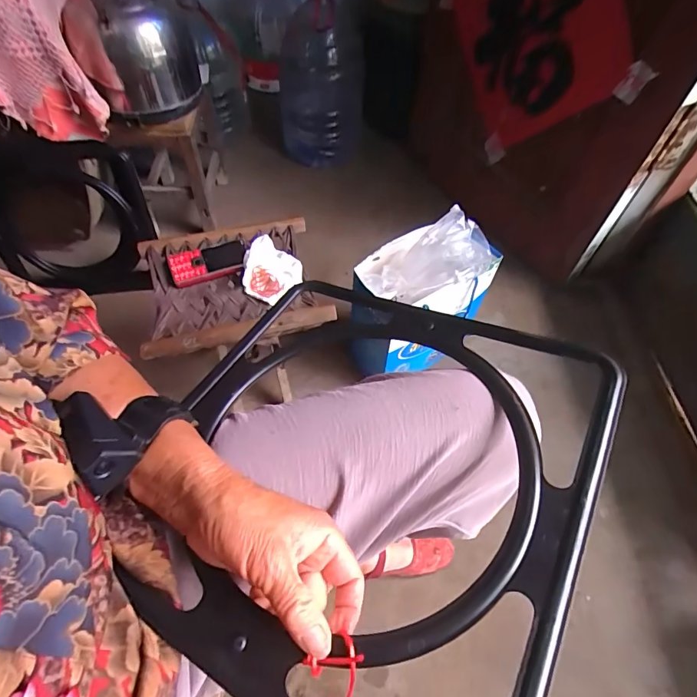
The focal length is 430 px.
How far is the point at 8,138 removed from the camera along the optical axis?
0.857 meters

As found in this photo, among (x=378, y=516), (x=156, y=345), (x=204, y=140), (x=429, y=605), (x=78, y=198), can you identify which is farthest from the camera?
(x=204, y=140)

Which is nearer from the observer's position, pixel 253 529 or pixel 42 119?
pixel 253 529

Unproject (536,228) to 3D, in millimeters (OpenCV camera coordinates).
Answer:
(476, -305, 1094)

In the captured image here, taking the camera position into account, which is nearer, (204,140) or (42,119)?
(42,119)

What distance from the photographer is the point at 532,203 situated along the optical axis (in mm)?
1071

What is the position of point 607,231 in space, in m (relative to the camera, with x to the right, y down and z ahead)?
(0.556, -0.251, 0.926)

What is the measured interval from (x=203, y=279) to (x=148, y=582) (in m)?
0.494

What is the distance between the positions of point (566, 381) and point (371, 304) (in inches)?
27.83

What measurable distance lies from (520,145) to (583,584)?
0.914 m

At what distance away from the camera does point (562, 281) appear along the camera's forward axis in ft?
3.483

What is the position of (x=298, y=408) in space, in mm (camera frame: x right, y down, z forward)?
(-42, 51, 361)

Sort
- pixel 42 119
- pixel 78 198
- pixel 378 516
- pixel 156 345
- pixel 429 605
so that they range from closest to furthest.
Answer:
1. pixel 378 516
2. pixel 156 345
3. pixel 429 605
4. pixel 42 119
5. pixel 78 198

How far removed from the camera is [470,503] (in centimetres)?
35.9

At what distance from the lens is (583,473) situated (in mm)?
290

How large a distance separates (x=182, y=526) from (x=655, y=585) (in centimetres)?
79.3

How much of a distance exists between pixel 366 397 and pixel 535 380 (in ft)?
2.212

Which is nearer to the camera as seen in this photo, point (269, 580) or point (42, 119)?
point (269, 580)

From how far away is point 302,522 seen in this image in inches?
11.10

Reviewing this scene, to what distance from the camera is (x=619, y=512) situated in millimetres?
761

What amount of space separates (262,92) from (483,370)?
1464 mm

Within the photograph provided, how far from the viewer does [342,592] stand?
11.32 inches

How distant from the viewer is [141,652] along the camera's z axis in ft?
0.820
